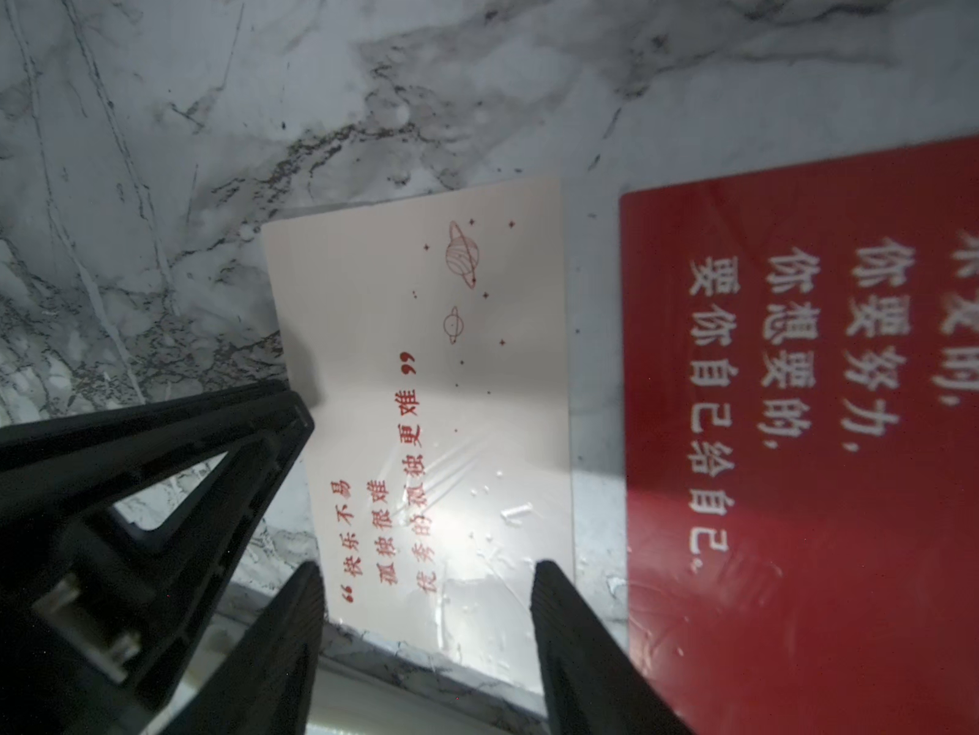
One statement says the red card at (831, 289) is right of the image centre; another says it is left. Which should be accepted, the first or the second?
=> The first.
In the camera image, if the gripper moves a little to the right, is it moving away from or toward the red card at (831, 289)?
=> Toward.
